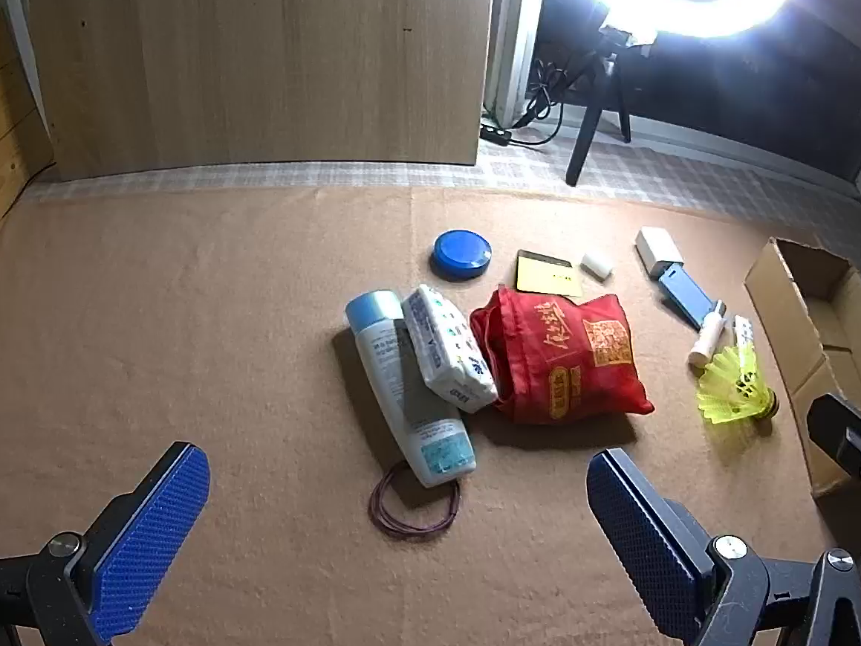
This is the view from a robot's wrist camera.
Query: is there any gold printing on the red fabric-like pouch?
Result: Yes, it has gold characters and a gold square pattern on it.
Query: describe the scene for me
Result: A brown cloth-covered surface has assorted small items grouped in the middle and on the right, with two blue-padded gripper parts at the bottom. An open carton sits at the right edge. Behind the work area there's a wooden panel and a bright light on a black tripod.
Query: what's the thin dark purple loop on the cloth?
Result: Looks like a hair tie or cord loop
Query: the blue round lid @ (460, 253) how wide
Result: About 5.7 cm.
